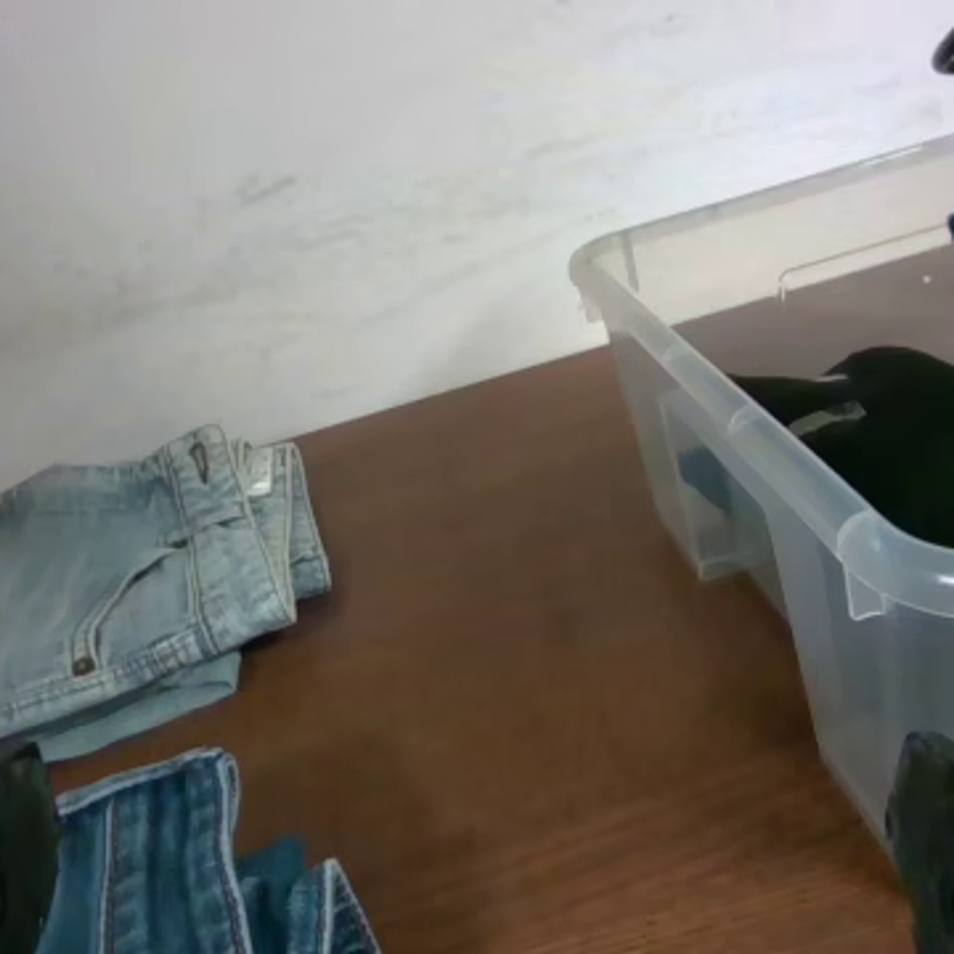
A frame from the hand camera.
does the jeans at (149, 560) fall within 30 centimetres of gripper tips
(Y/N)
N

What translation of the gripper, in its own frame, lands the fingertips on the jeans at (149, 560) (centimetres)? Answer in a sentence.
Go 18.1 centimetres left, 17.5 centimetres down and 33.2 centimetres forward.

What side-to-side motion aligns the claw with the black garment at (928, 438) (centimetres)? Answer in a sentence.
That's 15.9 centimetres right.

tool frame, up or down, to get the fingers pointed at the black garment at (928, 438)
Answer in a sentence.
Move down.

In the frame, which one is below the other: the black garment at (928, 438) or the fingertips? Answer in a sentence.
The fingertips appear below the black garment at (928, 438) in the frame.

